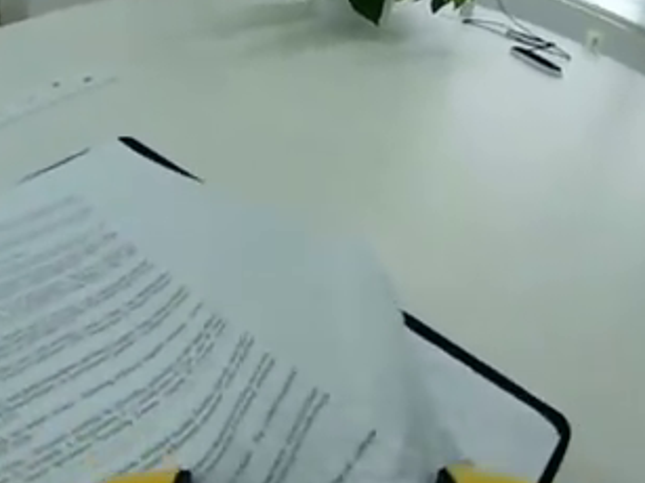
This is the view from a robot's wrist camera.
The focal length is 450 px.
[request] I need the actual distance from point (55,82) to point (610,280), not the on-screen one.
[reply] 51.7 cm
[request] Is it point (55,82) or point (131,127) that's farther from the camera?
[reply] Point (55,82)
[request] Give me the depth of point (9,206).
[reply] 20.6 cm
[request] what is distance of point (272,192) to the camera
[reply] 25.6 cm
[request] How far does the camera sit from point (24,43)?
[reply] 53.8 cm
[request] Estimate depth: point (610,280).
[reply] 23.4 cm
